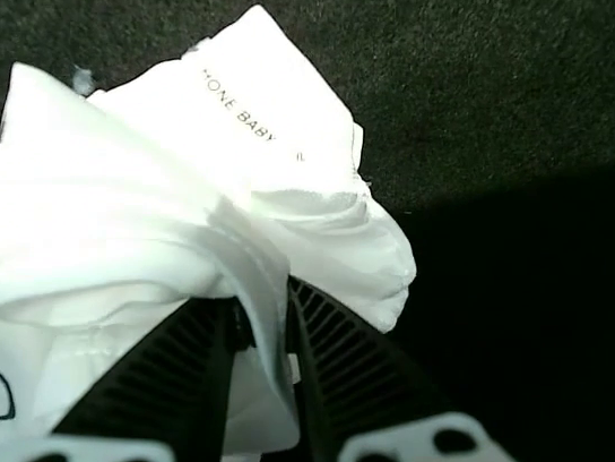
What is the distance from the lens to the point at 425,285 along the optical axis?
0.17 meters

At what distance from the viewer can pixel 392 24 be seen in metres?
0.15

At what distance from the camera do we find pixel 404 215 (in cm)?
16.5

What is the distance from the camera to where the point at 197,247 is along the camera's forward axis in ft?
0.45

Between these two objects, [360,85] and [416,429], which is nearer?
[416,429]

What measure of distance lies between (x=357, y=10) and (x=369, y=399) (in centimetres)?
10.8

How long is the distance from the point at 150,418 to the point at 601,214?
0.15m

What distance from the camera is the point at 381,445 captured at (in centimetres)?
8.6

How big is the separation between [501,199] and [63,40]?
141mm

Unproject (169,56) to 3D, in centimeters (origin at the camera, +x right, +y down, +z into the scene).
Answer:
(-4.0, -5.1, 14.9)

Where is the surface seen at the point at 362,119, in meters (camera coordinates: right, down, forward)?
(0.017, -0.034, 0.157)

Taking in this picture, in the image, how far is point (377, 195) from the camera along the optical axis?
16.3 cm

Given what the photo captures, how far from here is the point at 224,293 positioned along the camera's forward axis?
0.14 m

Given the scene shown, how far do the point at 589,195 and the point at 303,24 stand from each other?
0.10 metres

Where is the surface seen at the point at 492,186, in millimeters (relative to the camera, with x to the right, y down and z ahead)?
(59, -14, 163)

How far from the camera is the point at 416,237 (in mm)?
167

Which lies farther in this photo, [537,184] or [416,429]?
[537,184]

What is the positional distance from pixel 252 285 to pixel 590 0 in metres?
0.13

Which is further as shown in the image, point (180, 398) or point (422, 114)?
point (422, 114)

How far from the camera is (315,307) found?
0.425 feet
